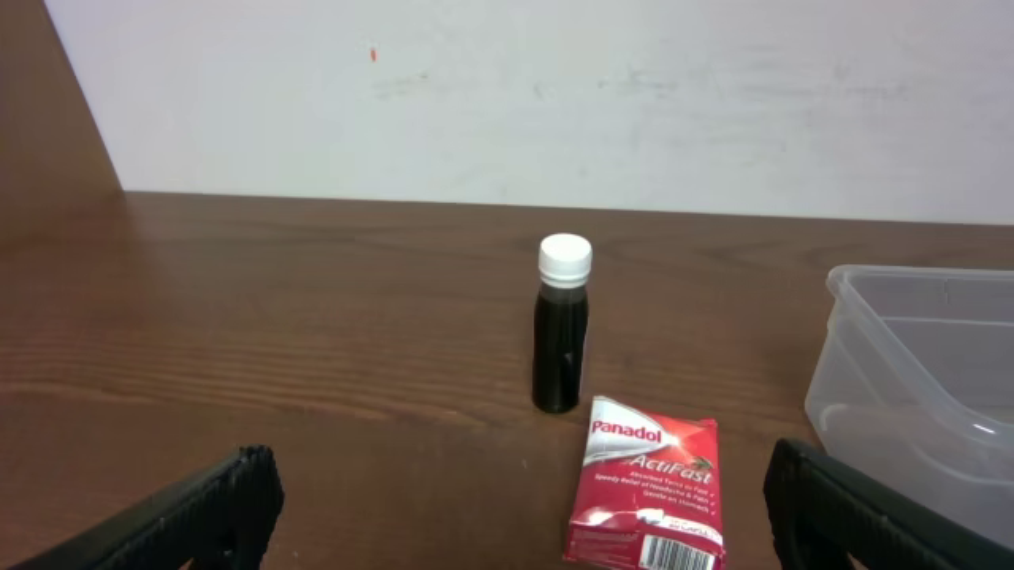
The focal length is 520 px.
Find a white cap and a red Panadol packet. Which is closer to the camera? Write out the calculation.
White cap: at (564, 250), depth ≈ 28.7 cm
Red Panadol packet: at (645, 520), depth ≈ 23.2 cm
Compare the depths: 23.2 < 28.7
Answer: red Panadol packet
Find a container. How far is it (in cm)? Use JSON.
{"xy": [910, 398], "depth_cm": 23.9}
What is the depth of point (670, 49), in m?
0.512
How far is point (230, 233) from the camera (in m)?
0.559
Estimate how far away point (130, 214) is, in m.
0.600
